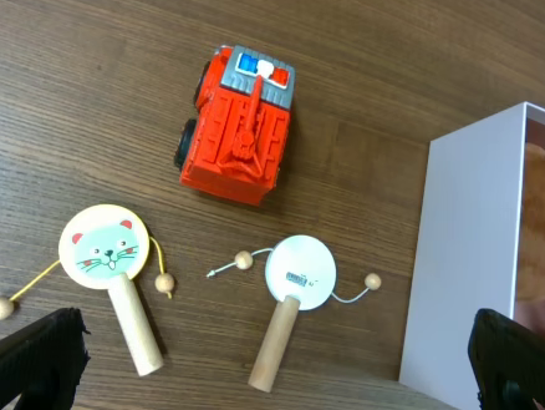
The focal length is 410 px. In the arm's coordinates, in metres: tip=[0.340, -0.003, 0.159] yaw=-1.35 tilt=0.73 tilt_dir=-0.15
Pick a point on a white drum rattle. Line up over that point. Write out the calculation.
White drum rattle: at (299, 267)
Spot straight below the gripper: (194, 293)
Gap right in the picture: about 0.067 m
Gap up in the picture: about 0.017 m
Picture right, in the arm's axes = (cos(yaw), sin(yaw)) = (cos(-1.35), sin(-1.35)) = (0.219, -0.976)
Picture up, in the arm's axes = (-sin(yaw), cos(yaw)) = (0.976, 0.219)
Move = gap right * picture right + gap up * picture up = 0.067 * (0.219, -0.976) + 0.017 * (0.976, 0.219) = (0.031, -0.062) m
New position = tip + move = (0.340, -0.003) + (0.031, -0.062) = (0.371, -0.065) m
Length of the move = sqrt(0.031^2 + (-0.062)^2) = 0.069 m
Lined up before the move (within 0.02 m)? 0.069 >= 0.02, so no
